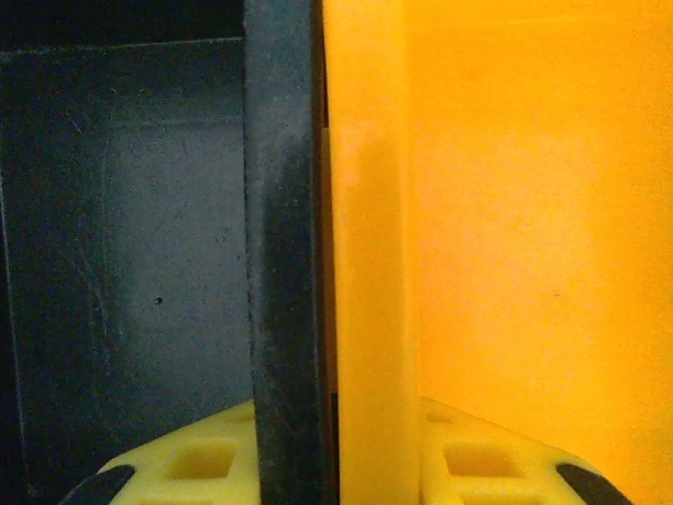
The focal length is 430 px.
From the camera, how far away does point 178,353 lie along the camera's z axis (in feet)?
0.443

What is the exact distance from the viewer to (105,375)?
0.137 meters

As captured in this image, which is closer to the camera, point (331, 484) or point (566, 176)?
point (331, 484)

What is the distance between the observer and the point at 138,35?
132 millimetres

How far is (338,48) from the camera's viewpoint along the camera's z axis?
0.055 meters

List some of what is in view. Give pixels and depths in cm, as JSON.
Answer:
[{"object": "yellow-orange bin", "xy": [539, 210], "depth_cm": 12.1}, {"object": "black bin", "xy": [121, 265], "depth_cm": 13.6}]

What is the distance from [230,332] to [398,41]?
0.103 m

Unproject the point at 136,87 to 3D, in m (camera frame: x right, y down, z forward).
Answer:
(-0.063, -0.052, 0.135)

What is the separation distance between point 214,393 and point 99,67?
10.9 centimetres

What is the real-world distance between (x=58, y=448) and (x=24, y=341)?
36 mm

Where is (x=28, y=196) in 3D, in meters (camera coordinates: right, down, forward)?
(-0.099, -0.018, 0.138)

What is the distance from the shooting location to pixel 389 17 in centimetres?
5.4

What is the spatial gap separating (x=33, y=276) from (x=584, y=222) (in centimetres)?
16.9

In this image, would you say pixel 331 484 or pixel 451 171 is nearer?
pixel 331 484

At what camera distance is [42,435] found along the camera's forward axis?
5.48 inches

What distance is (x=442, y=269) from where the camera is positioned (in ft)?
0.405

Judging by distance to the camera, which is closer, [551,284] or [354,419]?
[354,419]

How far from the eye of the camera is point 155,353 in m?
0.136
